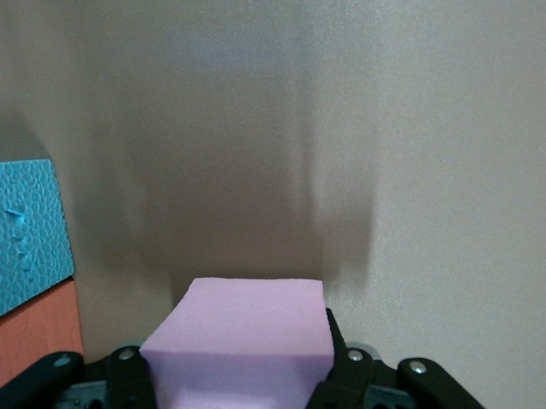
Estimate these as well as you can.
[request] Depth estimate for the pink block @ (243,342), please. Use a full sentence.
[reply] The pink block @ (243,342) has a depth from the camera of 0.115 m.
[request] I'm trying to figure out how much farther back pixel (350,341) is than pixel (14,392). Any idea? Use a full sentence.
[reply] The depth gap between pixel (14,392) and the farther pixel (350,341) is 0.076 m.
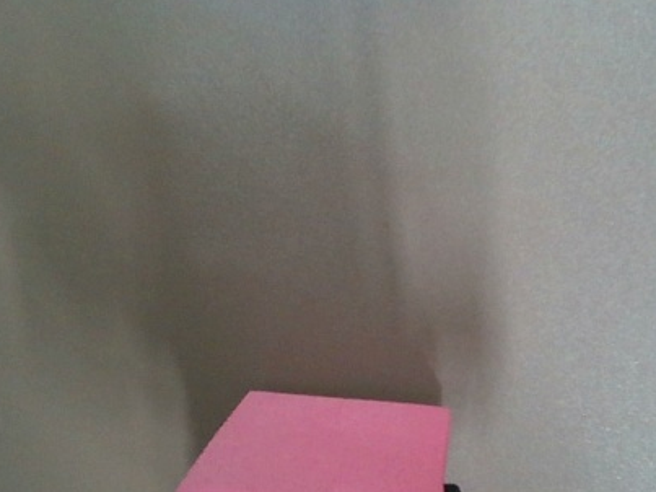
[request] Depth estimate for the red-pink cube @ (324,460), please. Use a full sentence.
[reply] The red-pink cube @ (324,460) has a depth from the camera of 0.146 m.
